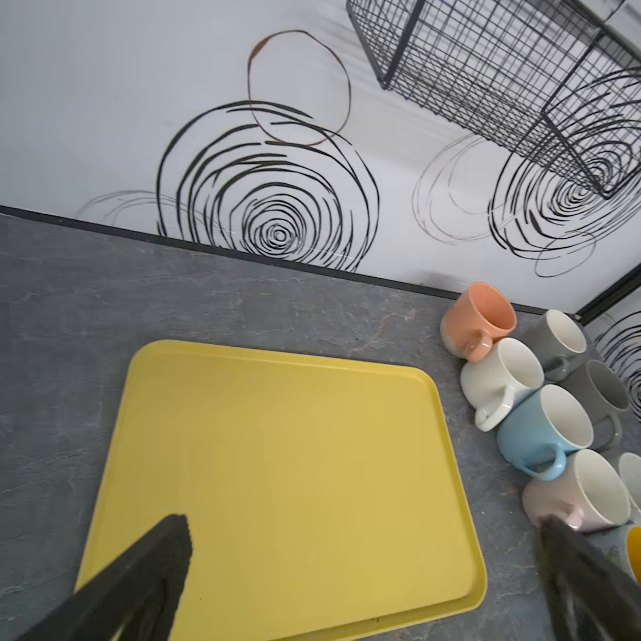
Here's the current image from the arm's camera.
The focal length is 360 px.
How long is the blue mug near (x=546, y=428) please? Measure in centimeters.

11.9 centimeters

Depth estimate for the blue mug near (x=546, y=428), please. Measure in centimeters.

44.3 centimeters

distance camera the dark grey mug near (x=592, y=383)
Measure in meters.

0.514 meters

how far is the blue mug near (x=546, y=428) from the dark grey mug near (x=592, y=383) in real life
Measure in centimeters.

13.2 centimeters

